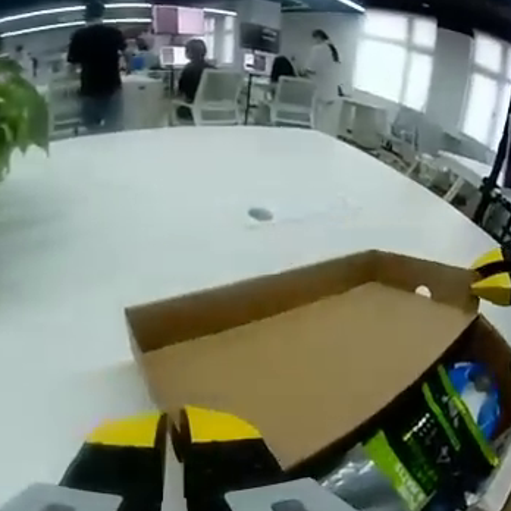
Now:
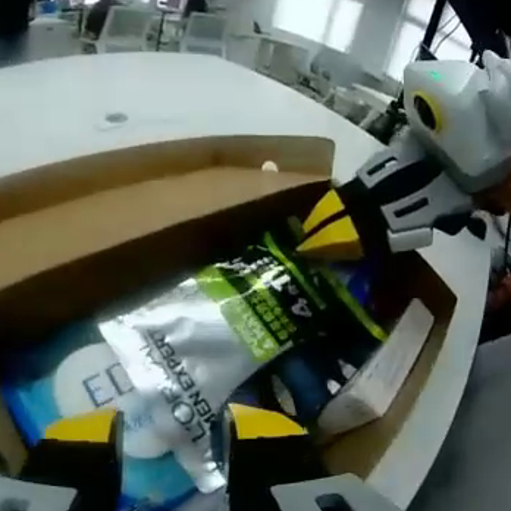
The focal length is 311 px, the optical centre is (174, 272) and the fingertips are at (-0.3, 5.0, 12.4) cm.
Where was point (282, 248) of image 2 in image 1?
[435, 398]
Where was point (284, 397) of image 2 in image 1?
out of view
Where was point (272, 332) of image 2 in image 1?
[422, 486]
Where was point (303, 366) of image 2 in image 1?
[440, 505]
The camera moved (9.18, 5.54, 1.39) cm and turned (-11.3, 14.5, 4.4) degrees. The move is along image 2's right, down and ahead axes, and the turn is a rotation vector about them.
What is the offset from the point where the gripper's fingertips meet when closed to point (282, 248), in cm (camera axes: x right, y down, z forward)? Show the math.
In image 1: (435, 398)
Lens distortion: too large to triangulate
Depth: about 20.8 cm
Right of the camera: about 7.6 cm
Down from the camera: about -1.6 cm
Offset = (right, down, depth) - fingertips = (7.6, -1.6, 20.8) - (-0.3, 5.0, 12.4) = (7.9, -6.6, 8.4) cm
If I closed now, would that point be between the fingertips? no
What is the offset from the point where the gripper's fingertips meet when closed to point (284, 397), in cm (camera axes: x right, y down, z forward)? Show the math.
In image 1: out of view, so can't triangulate
Depth: about 15.3 cm
Right of the camera: about 6.0 cm
Down from the camera: about 6.8 cm
Offset = (right, down, depth) - fingertips = (6.0, 6.8, 15.3) - (-0.3, 5.0, 12.4) = (6.3, 1.8, 2.9) cm
If I closed now, would that point be between the fingertips? no
